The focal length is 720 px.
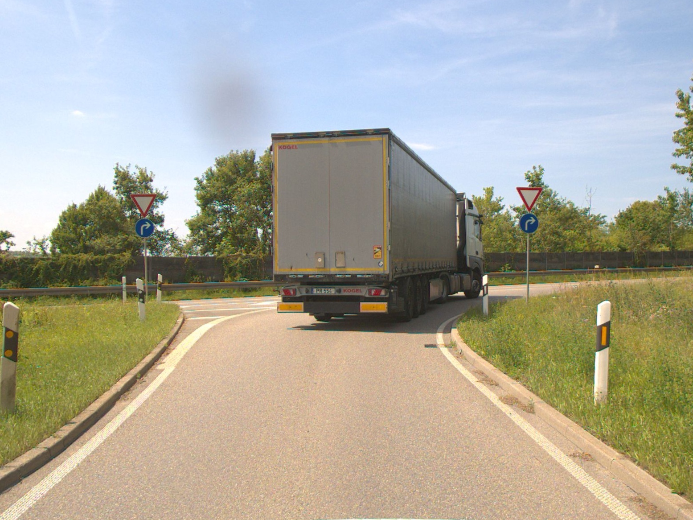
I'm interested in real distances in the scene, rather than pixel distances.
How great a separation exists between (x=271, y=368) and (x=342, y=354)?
64.5 inches

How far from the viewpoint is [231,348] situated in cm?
1196

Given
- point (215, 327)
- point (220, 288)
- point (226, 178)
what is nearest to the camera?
point (215, 327)

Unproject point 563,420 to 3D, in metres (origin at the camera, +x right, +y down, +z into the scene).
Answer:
(1.94, 1.37, 6.40)

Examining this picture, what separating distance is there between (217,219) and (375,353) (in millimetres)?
40048

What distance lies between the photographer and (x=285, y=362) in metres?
10.5

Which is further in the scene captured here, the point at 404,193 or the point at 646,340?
the point at 404,193

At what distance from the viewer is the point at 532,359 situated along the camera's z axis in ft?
29.8

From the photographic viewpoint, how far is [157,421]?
690 centimetres

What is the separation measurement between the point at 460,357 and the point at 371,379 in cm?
233

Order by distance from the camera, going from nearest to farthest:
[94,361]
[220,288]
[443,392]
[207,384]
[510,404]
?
[510,404], [443,392], [207,384], [94,361], [220,288]

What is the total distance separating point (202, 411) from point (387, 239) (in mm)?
7754

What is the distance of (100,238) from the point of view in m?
52.5

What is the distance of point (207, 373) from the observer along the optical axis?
9.57 metres

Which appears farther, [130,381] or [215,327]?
[215,327]

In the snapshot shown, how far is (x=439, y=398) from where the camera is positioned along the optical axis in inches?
309

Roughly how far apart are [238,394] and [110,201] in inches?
1626

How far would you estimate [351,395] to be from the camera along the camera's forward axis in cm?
798

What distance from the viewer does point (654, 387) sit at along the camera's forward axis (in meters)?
7.02

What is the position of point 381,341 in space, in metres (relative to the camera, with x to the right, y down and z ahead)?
(0.64, 1.42, 13.18)

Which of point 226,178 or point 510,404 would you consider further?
point 226,178

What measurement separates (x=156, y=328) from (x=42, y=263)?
2212cm

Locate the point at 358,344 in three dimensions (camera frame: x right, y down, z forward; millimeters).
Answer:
(208, 1411, 12615)
